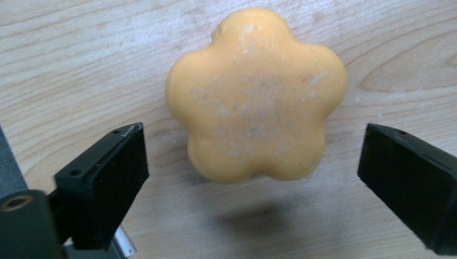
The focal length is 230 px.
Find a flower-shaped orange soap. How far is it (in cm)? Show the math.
Location: (257, 94)
Edge pixels: (183, 56), (323, 151)
Span in pixels = sqrt((323 - 183)^2 + (151 - 56)^2) = 169 px
Real span ≈ 5.8 cm
Distance from the camera = focal length * real span / span in pixels = 230 * 5.8 / 169 = 7.9 cm
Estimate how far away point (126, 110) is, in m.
0.112
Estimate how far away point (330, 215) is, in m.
0.118
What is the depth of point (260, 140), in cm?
7.8
